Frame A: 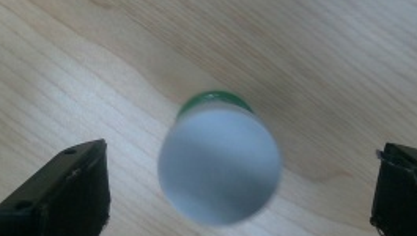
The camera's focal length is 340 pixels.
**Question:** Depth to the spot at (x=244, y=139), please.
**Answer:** It's roughly 107 mm from the lens.

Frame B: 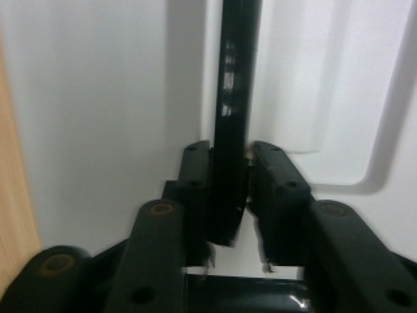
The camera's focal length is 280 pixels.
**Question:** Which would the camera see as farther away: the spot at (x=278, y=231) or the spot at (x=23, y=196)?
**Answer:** The spot at (x=23, y=196) is further away.

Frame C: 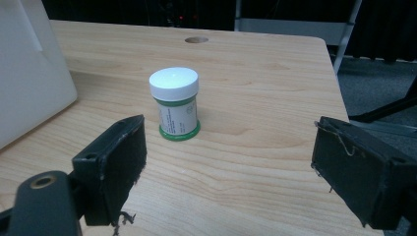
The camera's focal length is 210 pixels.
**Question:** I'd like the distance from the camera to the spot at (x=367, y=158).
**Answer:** 68 mm from the camera.

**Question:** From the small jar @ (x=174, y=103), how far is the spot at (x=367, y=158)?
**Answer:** The distance is about 131 mm.

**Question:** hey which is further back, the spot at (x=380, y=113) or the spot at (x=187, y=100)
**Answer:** Probably the spot at (x=380, y=113).

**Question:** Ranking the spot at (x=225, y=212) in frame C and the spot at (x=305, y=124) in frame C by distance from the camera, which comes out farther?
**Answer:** The more distant is the spot at (x=305, y=124) in frame C.

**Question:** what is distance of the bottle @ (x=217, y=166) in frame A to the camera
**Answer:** 108 mm or so.

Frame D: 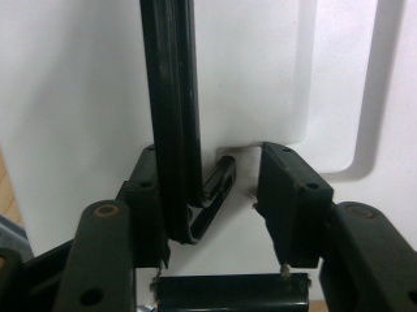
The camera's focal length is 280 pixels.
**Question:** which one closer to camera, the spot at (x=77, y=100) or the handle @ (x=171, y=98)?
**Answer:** the handle @ (x=171, y=98)

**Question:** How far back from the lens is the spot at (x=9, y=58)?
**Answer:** Somewhere near 94 mm.

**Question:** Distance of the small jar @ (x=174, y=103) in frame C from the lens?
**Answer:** 170 mm or so.

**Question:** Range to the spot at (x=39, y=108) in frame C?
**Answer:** Roughly 205 mm.

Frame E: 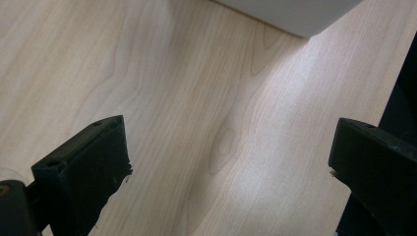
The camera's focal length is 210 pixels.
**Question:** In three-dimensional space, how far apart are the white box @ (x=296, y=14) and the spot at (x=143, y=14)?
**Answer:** My estimate is 136 mm.

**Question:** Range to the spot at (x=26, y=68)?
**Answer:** Around 193 mm.

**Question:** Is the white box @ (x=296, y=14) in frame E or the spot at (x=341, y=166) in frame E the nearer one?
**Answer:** The spot at (x=341, y=166) in frame E is closer to the camera.

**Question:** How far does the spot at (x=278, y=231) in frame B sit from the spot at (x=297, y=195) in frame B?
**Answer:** Close to 12 mm.

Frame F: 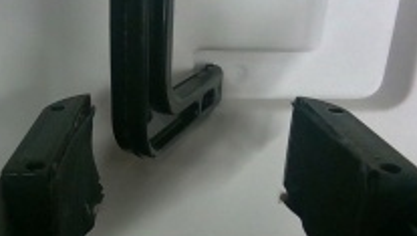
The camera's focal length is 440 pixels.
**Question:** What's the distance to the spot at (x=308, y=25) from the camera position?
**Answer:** Its depth is about 122 mm.

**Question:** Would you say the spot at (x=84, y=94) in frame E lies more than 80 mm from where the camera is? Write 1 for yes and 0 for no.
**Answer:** 1

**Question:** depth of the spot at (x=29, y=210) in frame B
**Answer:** I'd estimate 284 mm.

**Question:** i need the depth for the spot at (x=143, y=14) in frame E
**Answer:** I'd estimate 199 mm.

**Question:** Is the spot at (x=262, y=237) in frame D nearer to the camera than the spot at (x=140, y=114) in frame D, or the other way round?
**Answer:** Pretty sure it's the spot at (x=140, y=114) in frame D.

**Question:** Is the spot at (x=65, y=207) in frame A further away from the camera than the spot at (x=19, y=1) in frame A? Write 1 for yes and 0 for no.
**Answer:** 0

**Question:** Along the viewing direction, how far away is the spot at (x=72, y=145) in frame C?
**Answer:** Close to 191 mm.

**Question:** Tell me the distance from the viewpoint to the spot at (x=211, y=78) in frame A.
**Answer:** 157 mm.

